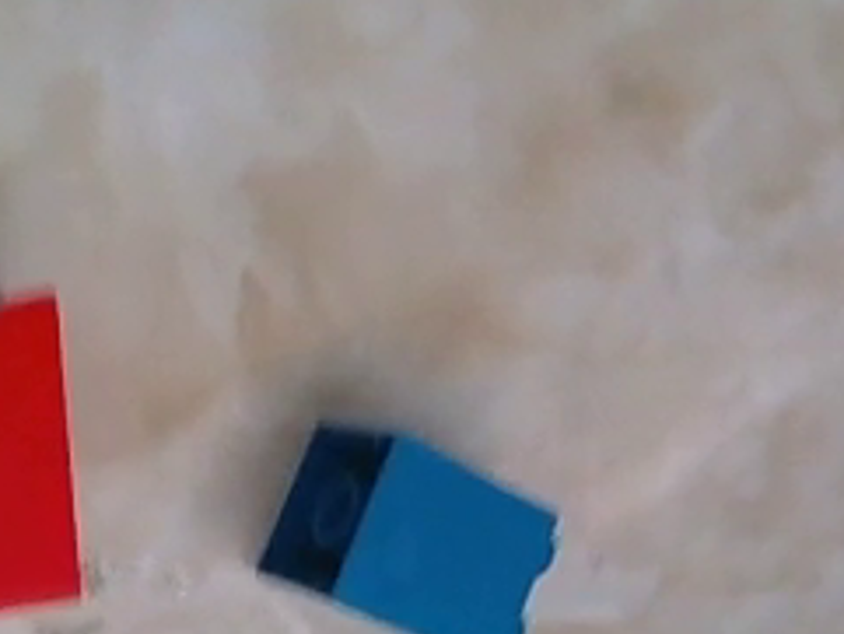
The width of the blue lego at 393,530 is 30 millimeters.
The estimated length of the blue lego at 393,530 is 47 millimeters.
